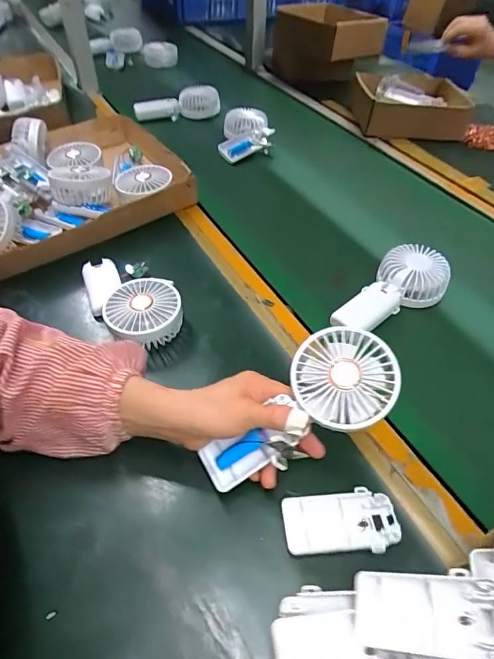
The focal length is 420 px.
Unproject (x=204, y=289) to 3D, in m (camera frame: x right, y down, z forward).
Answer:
(-0.056, -0.051, 0.551)

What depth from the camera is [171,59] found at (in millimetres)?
1218

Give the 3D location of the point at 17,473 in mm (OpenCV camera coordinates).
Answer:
(-206, 129, 381)

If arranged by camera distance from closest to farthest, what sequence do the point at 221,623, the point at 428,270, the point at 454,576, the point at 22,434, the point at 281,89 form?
the point at 454,576 < the point at 221,623 < the point at 22,434 < the point at 428,270 < the point at 281,89

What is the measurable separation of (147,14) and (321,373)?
205.6 centimetres

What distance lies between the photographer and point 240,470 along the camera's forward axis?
369 millimetres

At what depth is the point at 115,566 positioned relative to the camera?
35.1 centimetres

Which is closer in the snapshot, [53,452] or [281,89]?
[53,452]

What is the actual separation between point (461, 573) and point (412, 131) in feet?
2.89

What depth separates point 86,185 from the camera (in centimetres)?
61.1

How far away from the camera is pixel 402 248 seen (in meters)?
0.57

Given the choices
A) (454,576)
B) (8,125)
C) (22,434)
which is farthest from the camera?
(8,125)

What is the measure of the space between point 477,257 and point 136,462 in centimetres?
61.7

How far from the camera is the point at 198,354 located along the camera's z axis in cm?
48.8

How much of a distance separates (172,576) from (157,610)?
0.03 meters

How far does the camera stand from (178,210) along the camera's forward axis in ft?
2.20

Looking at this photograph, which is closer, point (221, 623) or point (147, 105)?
point (221, 623)

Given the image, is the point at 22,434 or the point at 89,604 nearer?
the point at 89,604

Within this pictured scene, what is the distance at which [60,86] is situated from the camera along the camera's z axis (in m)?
1.00

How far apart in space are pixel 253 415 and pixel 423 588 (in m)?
0.17

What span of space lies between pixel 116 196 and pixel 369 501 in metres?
0.57

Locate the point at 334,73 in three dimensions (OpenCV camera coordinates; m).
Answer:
(0.222, -0.646, 1.069)

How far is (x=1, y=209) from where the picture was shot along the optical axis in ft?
1.88
